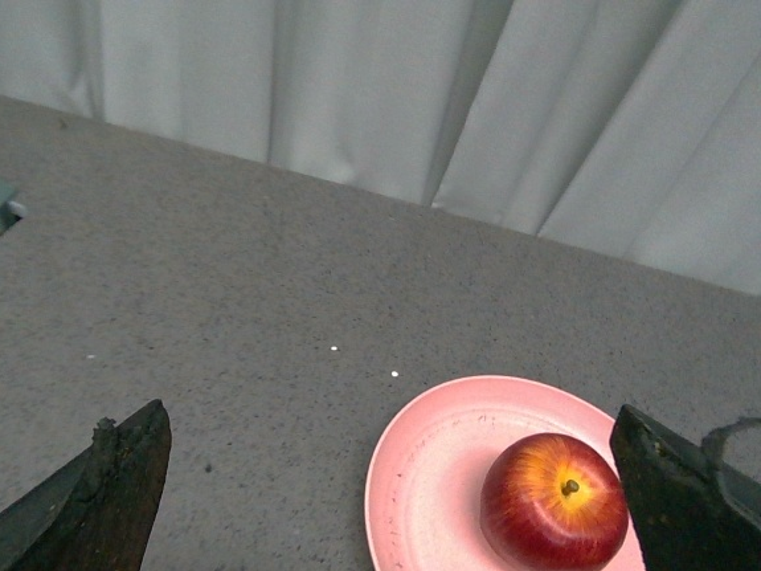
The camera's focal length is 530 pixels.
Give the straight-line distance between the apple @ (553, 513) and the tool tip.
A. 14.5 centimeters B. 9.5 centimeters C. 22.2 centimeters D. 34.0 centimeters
C. 22.2 centimeters
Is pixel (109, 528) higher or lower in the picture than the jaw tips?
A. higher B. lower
B. lower
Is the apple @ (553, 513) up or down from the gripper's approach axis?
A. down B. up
A. down
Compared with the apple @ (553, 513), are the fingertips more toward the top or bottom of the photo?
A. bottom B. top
B. top
